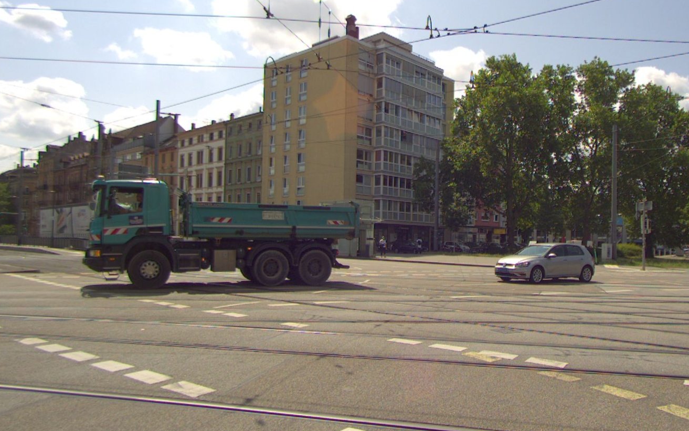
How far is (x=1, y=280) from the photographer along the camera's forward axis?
15470mm

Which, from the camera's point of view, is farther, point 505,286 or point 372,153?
point 372,153

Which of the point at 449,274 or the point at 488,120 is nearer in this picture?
the point at 449,274

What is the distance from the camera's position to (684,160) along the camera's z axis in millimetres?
47411

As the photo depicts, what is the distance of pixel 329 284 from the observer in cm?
1491

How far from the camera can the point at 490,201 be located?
6359cm

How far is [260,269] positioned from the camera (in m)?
17.4

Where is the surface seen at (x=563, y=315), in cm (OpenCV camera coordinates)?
(406, 179, 922)

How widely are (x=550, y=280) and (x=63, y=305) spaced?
14266mm

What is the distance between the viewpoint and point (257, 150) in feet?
226

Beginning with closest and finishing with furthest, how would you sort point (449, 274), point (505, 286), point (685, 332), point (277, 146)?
point (685, 332) < point (505, 286) < point (449, 274) < point (277, 146)

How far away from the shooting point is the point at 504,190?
50424mm

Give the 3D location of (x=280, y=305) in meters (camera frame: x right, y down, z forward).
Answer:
(-1.23, 1.69, 10.16)

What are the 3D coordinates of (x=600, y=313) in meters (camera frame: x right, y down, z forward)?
(4.89, 1.81, 9.42)

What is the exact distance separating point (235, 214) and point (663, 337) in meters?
11.5

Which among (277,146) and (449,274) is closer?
(449,274)

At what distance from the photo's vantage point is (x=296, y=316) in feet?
30.1

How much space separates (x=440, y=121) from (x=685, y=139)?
96.8 feet

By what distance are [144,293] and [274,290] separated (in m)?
2.95

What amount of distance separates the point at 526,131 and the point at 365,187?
65.1 feet

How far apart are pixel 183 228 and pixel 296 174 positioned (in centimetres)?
4856

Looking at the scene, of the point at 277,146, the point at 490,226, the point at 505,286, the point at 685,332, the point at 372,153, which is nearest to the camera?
the point at 685,332

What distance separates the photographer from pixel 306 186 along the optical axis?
61.0 metres
